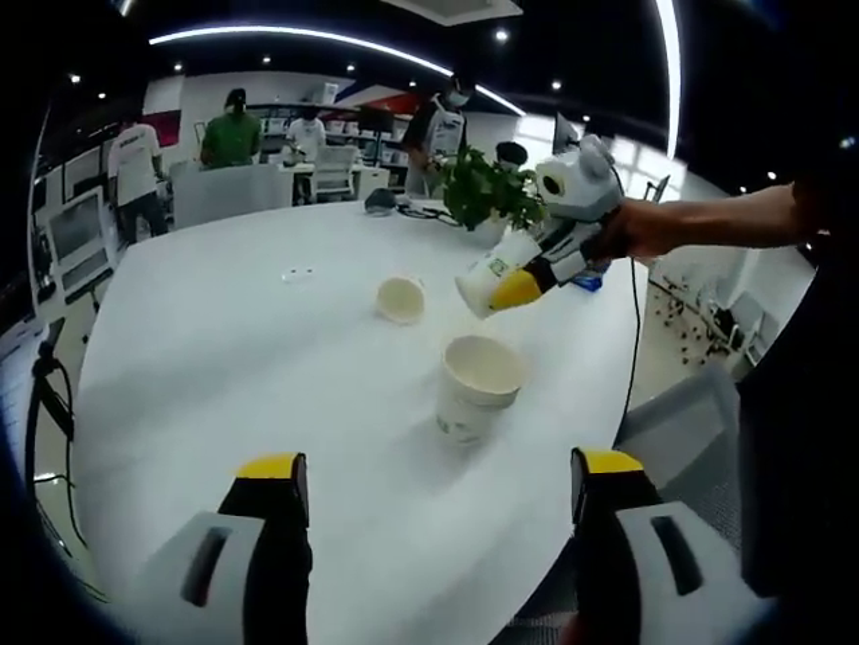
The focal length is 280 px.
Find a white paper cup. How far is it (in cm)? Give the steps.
Pixel: (397, 296)
Endpoints: (376, 301), (423, 301)
Span in the image = 423 - 376 = 47 px
True span: about 7.4 cm
Distance = focal length * true span / span in the image = 280 * 7.4 / 47 = 44.1 cm
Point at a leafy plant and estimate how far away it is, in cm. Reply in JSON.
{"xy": [481, 188], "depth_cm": 71.7}
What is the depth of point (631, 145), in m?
3.712
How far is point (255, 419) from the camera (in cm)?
24.2
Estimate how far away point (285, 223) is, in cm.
76.8
